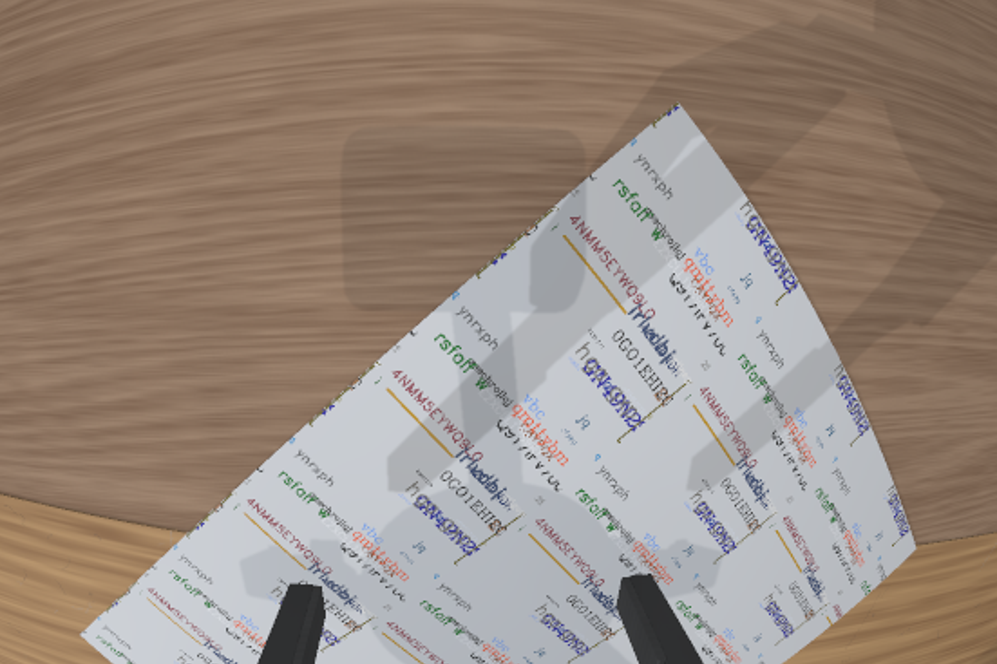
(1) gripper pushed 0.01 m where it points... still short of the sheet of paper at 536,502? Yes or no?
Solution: Yes
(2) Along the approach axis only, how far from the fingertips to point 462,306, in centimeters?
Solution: 2.7 cm
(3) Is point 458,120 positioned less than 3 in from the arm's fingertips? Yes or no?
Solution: No
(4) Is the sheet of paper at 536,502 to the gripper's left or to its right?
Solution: Right
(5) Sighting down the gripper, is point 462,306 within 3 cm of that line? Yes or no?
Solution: No
